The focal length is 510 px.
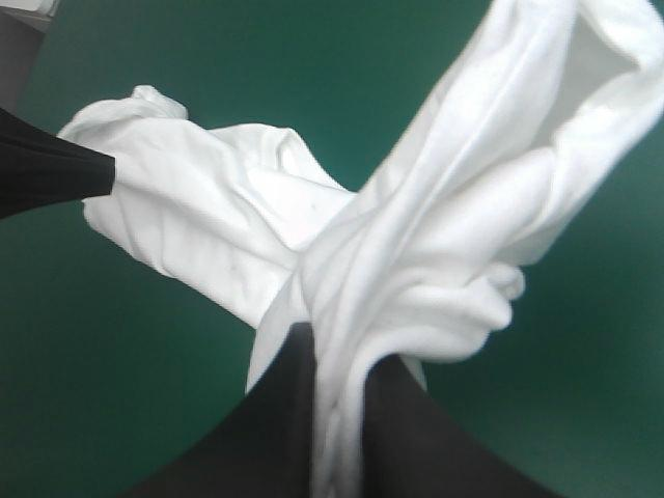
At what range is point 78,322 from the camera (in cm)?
51.3

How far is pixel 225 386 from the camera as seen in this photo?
37.5cm

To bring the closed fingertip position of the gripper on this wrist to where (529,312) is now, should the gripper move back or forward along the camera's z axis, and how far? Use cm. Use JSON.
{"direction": "forward", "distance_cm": 14.6}

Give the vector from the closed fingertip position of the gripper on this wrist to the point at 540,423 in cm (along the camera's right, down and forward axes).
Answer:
(10.1, 6.5, 13.2)

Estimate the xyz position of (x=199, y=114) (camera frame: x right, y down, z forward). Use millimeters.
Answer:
(-122, -103, 481)

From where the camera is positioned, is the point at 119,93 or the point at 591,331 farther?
the point at 119,93

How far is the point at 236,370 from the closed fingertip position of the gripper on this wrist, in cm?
27.0

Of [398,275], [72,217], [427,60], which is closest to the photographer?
[398,275]

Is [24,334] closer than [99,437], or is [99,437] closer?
[99,437]

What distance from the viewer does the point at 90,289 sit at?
1.685ft

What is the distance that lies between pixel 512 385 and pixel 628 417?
0.171ft

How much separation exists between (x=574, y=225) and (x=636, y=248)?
3.0 cm

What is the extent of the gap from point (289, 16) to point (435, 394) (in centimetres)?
32.7

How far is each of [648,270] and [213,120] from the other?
1.181ft

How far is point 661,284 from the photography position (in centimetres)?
23.8

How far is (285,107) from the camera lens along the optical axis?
416 mm

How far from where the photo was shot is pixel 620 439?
0.766ft

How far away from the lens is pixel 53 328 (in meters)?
0.54

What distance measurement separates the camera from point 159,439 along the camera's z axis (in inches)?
15.88

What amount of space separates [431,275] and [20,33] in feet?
3.61

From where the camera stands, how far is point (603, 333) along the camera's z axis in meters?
0.25

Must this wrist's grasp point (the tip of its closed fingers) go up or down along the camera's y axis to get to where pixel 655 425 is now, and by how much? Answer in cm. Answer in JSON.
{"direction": "down", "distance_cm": 5.6}

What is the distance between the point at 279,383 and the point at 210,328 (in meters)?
0.32

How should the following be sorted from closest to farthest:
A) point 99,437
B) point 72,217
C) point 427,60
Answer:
point 427,60
point 99,437
point 72,217

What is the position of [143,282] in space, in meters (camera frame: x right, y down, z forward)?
(-0.168, 0.052, 0.463)

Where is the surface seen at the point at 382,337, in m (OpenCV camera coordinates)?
(0.011, 0.023, 0.105)

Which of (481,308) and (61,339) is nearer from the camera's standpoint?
(481,308)
